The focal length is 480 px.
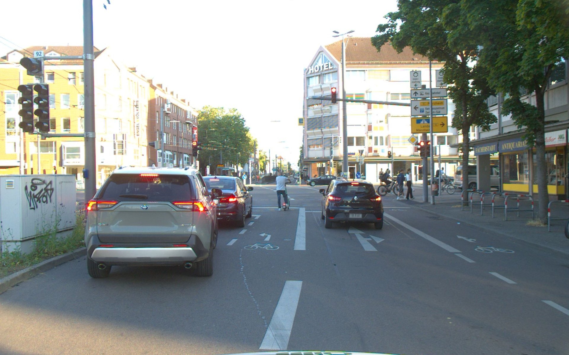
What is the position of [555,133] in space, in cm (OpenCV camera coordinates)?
(1034, -151, 1856)

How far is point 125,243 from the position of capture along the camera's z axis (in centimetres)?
657

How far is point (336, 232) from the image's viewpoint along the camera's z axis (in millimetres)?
13447

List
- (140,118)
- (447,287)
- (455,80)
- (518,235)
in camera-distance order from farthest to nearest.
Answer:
1. (140,118)
2. (455,80)
3. (518,235)
4. (447,287)

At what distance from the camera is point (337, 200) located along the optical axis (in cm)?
1399

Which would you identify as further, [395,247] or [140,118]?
[140,118]

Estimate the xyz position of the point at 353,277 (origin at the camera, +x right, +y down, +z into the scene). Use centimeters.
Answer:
(102, 155, 759)

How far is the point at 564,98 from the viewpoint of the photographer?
20859 mm

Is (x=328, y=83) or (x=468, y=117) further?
(x=328, y=83)

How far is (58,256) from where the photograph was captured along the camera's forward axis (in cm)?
849

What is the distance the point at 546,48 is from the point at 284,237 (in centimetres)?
726

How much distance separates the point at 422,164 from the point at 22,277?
73306 millimetres

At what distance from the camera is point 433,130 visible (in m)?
26.1

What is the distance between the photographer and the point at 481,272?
797 centimetres

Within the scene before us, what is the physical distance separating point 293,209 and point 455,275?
14.0m

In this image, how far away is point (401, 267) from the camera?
332 inches

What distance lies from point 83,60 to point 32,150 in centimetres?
6493

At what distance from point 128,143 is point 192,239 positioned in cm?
7001

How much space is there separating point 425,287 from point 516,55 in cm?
962

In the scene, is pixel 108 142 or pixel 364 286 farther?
pixel 108 142

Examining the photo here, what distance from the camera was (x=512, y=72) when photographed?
46.7 feet

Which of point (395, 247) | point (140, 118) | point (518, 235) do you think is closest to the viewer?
point (395, 247)

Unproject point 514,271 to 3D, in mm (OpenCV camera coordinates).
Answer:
(3785, 1553, 8025)
